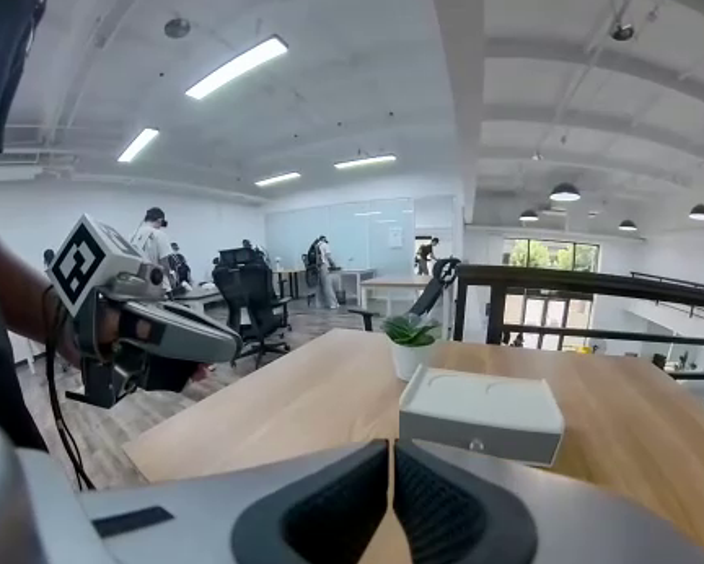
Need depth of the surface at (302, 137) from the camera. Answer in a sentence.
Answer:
From the lens, the surface at (302, 137) is about 4.47 m away.
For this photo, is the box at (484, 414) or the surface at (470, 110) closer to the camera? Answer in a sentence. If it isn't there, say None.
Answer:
In this photo, of the box at (484, 414) and the surface at (470, 110), the one closer to the camera is the box at (484, 414).
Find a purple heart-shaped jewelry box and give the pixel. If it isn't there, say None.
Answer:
None
